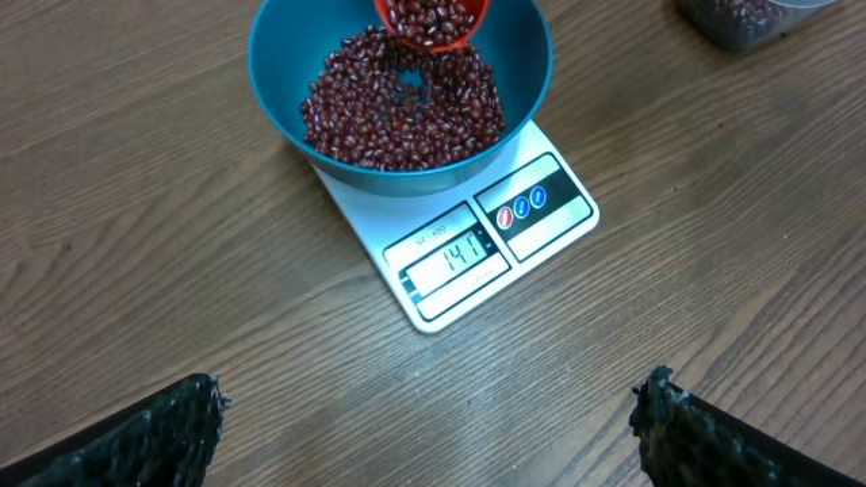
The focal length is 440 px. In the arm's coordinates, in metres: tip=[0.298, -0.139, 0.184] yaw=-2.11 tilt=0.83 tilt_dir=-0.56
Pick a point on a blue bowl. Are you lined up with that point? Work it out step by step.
Blue bowl: at (299, 27)
Going straight down, the gripper lands at: (424, 410)
Gap right in the image ≈ -0.083 m
Gap up in the image ≈ 0.220 m
Image right, in the arm's axes = (cos(yaw), sin(yaw)) = (cos(-2.11), sin(-2.11)) = (-0.513, -0.858)
Image up, in the arm's axes = (-sin(yaw), cos(yaw)) = (0.858, -0.513)
Move = gap right × image right + gap up × image up = -0.083 × (-0.513, -0.858) + 0.220 × (0.858, -0.513) = (0.231, -0.042) m
Target = tip + move = (0.298, -0.139) + (0.231, -0.042) = (0.529, -0.181) m
Length of the move = √(0.231² + (-0.042)²) = 0.235 m
Lined up (within 0.02 m)? 0.235 ≥ 0.02, so no
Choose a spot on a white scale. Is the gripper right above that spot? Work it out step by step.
White scale: at (455, 241)
Going straight down, the gripper lands at: (424, 410)
Gap right in the image ≈ 0.018 m
Gap up in the image ≈ 0.105 m
Image right, in the arm's axes = (cos(yaw), sin(yaw)) = (cos(-2.11), sin(-2.11)) = (-0.513, -0.858)
Image up, in the arm's axes = (-sin(yaw), cos(yaw)) = (0.858, -0.513)
Move = gap right × image right + gap up × image up = 0.018 × (-0.513, -0.858) + 0.105 × (0.858, -0.513) = (0.081, -0.069) m
Target = tip + move = (0.298, -0.139) + (0.081, -0.069) = (0.379, -0.208) m
Length of the move = √(0.081² + (-0.069)²) = 0.106 m
Lined up (within 0.02 m)? 0.106 ≥ 0.02, so no
